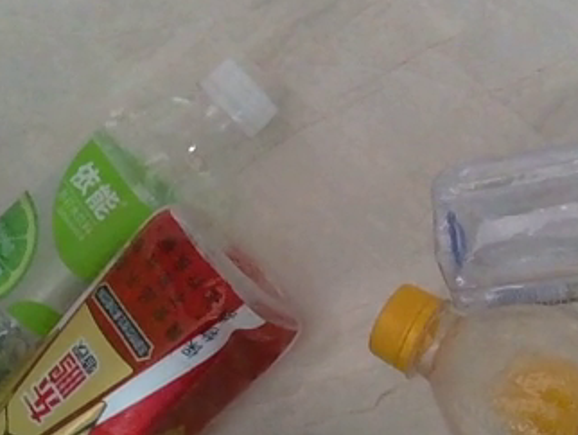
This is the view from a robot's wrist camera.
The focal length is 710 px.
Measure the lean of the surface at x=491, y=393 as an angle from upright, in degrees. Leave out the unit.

71

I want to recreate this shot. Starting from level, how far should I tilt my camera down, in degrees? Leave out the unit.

63

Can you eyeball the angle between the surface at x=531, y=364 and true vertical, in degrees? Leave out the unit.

65

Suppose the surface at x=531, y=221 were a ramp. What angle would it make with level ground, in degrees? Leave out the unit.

15

